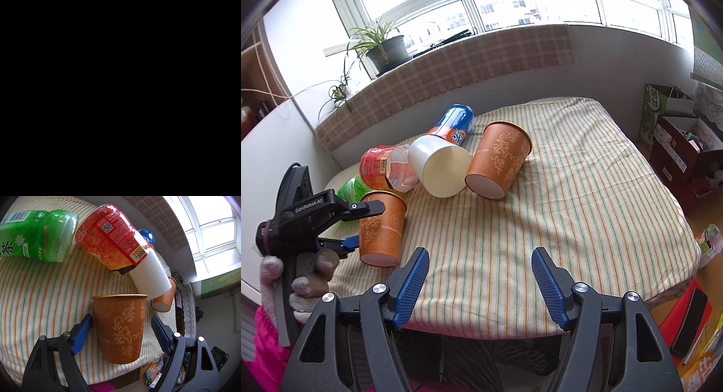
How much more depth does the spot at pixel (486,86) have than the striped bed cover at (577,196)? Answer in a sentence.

Subtracting the depth of the striped bed cover at (577,196) from that of the spot at pixel (486,86) gives 0.253 m.

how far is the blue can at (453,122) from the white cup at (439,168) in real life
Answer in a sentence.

The distance from the white cup at (439,168) to the blue can at (453,122) is 0.124 m.

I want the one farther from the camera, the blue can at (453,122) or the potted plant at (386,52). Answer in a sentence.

Given the blue can at (453,122) and the potted plant at (386,52), the farther one from the lens is the potted plant.

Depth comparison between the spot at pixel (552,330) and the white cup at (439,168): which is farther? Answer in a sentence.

When the spot at pixel (552,330) and the white cup at (439,168) are compared by camera distance, the farther is the white cup at (439,168).

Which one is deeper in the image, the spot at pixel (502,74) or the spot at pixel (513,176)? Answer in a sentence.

Between the spot at pixel (513,176) and the spot at pixel (502,74), the greater distance from the camera belongs to the spot at pixel (502,74).

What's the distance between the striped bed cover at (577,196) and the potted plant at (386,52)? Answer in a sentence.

The distance of the striped bed cover at (577,196) from the potted plant at (386,52) is about 0.671 m.

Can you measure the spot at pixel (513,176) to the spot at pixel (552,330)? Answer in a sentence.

Taking depth into account, the spot at pixel (513,176) and the spot at pixel (552,330) are 0.168 m apart.

